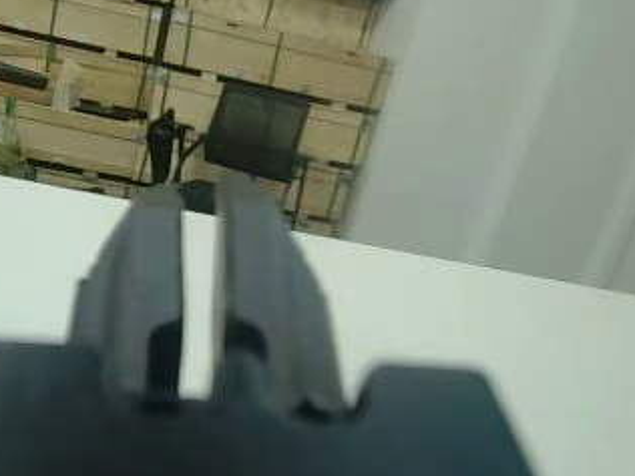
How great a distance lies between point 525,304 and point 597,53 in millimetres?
2629

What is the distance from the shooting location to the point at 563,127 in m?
3.001

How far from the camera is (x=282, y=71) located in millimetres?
3035

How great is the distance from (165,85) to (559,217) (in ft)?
6.572

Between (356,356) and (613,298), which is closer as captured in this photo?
(356,356)

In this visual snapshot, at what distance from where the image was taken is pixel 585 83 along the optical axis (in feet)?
9.732

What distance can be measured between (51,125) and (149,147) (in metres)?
0.597

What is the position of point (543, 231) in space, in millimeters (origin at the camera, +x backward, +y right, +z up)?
(-3098, 1054, 27)

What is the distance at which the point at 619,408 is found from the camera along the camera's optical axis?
1.528 ft

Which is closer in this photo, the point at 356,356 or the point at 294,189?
the point at 356,356

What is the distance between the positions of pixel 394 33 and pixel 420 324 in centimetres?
273.4

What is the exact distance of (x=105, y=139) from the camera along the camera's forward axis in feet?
8.903

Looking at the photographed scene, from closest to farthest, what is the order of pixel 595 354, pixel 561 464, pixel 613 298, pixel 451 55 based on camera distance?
pixel 561 464, pixel 595 354, pixel 613 298, pixel 451 55

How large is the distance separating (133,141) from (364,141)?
118.9cm

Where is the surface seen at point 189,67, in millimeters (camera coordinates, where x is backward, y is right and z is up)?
(-2973, -644, 876)

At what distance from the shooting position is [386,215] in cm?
305.2

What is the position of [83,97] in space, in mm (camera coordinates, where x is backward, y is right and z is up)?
(-2911, -1198, 734)

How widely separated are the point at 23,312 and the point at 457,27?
2.850m

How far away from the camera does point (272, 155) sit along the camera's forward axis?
8.897 feet

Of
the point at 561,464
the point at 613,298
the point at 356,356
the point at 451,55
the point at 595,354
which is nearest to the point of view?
the point at 561,464

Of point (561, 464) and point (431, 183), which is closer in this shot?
point (561, 464)

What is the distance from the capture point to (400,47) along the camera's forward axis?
2910mm

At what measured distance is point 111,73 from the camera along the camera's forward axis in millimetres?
2923
